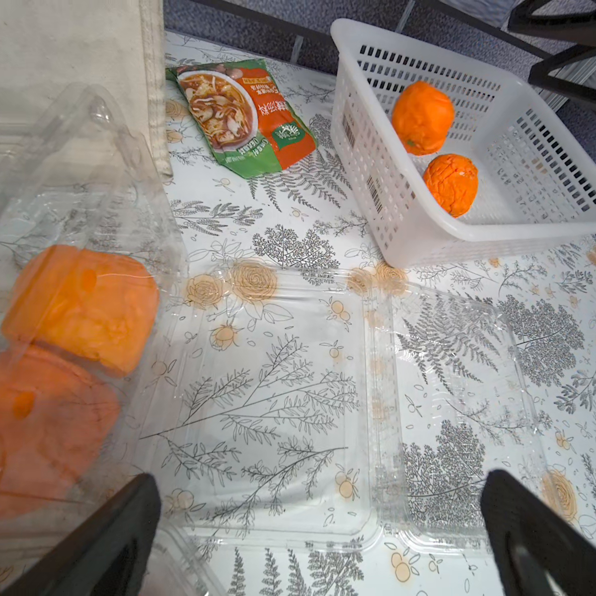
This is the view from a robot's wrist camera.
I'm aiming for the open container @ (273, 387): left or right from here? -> left
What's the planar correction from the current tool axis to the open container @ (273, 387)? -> 3.2 cm left, then 7.9 cm down
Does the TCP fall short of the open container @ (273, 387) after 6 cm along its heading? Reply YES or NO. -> YES
